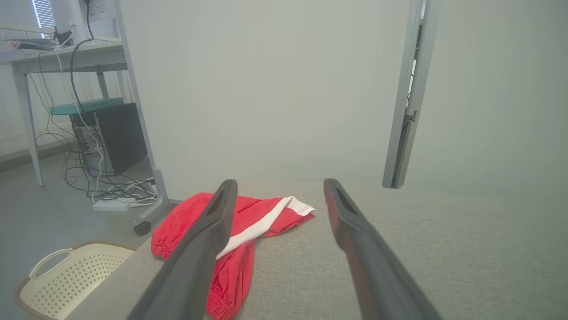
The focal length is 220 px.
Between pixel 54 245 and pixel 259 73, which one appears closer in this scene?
pixel 259 73

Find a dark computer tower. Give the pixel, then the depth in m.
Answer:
(120, 135), 1.438 m

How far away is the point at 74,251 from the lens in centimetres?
64.1

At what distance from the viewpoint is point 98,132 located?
4.202 ft

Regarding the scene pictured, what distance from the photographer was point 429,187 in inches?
28.33

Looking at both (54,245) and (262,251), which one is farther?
(54,245)

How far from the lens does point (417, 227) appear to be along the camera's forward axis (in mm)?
330

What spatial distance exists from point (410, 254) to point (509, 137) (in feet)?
2.049

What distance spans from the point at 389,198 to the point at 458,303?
231 millimetres

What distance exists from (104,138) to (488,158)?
1.868 meters

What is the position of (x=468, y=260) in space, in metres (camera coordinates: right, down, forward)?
(0.233, 0.116, 0.267)

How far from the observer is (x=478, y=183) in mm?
673

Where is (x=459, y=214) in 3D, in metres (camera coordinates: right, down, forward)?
(0.300, 0.077, 0.365)

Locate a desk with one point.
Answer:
[66,55]

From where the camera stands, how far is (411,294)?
2.16 inches

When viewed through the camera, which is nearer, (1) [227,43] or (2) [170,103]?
(1) [227,43]

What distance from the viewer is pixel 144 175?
147.9 centimetres

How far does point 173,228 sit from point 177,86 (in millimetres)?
673

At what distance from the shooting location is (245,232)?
29.8 centimetres
